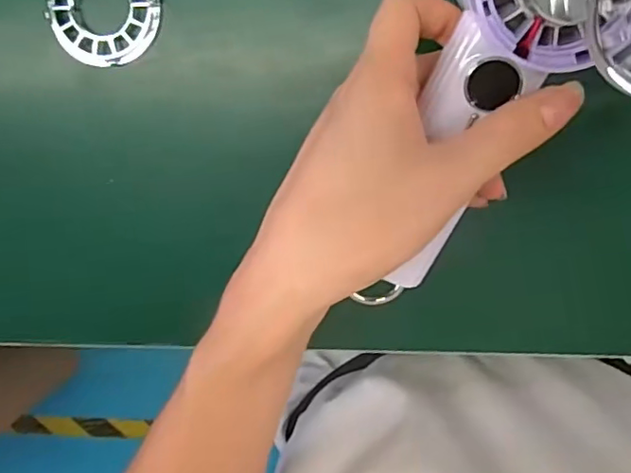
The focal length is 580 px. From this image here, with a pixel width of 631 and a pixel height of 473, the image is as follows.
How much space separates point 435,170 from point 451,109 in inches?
1.60

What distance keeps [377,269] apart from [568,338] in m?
0.201

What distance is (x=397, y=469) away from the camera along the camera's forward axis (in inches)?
11.17

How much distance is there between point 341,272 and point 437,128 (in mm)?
73

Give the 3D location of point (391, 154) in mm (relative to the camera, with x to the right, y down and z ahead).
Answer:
(27, -29, 202)

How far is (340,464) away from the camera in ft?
1.055

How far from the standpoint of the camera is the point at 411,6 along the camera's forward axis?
22.0 cm

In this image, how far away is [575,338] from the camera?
1.157 ft

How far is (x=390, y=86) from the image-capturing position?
202mm

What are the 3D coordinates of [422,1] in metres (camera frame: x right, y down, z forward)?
(0.043, -0.094, 0.224)

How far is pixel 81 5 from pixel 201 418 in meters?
0.221

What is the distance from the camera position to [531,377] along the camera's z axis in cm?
33.9

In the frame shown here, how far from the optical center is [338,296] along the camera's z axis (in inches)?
8.44

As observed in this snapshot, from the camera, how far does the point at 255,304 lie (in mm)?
216

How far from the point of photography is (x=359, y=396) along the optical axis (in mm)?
344

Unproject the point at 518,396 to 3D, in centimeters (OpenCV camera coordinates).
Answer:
(11.2, 8.6, 32.2)

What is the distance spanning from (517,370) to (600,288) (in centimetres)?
7.0
